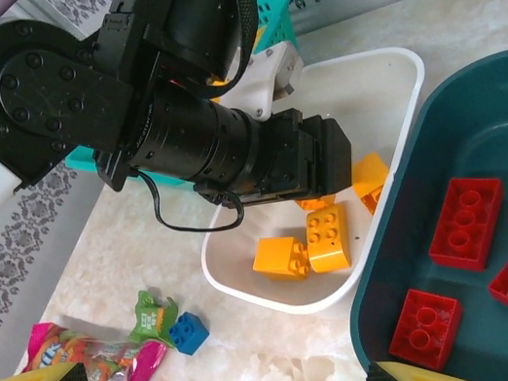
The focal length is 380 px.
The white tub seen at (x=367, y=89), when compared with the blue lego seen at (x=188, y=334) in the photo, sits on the right.
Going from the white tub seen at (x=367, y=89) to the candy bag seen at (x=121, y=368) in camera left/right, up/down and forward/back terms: 0.255 meters left, 0.291 meters down and 0.057 meters forward.
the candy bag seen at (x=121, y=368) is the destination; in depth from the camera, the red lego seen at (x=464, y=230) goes farther
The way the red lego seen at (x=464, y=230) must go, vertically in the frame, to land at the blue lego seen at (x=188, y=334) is down.
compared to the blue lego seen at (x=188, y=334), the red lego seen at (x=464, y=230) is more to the right in this shot.
